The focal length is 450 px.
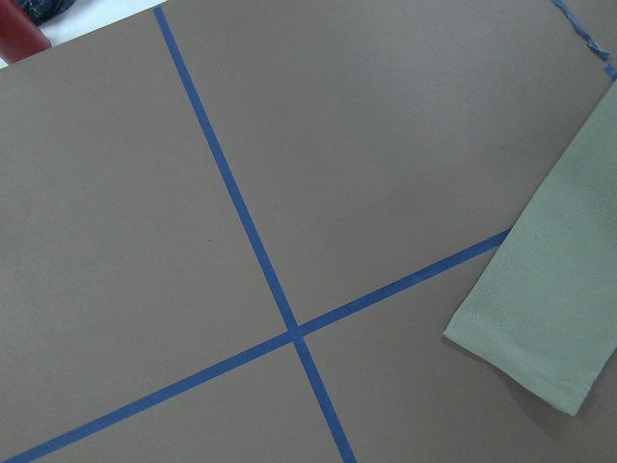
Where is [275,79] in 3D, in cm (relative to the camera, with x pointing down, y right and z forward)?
(-16.2, -3.5, 47.1)

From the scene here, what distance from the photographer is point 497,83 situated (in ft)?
1.50

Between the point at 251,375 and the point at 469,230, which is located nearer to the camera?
the point at 251,375

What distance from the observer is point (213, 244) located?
16.72 inches

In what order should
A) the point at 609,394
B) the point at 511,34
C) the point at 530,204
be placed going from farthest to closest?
the point at 511,34
the point at 530,204
the point at 609,394

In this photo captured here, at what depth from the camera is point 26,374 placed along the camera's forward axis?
0.40m

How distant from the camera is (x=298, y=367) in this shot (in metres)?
0.39

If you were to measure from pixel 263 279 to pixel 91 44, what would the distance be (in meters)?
0.33

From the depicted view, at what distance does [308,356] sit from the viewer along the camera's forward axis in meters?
0.39

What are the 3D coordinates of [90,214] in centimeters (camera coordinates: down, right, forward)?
(-1.9, -21.5, 44.0)

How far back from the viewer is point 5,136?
470 mm

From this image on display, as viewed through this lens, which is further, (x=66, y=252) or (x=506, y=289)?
(x=66, y=252)

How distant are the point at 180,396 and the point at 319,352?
126mm

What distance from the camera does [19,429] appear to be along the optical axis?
38.7 centimetres

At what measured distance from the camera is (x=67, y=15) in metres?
0.62

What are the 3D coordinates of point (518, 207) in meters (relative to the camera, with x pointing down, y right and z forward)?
(-0.025, 0.195, 0.419)

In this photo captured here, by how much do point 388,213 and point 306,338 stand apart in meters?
0.14

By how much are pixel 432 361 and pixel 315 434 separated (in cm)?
11.6

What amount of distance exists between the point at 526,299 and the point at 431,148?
0.543 ft

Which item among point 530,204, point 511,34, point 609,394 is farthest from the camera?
point 511,34

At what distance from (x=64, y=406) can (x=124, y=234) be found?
0.16 metres

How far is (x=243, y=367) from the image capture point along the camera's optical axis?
0.39m

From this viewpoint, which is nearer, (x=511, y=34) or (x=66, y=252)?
(x=66, y=252)
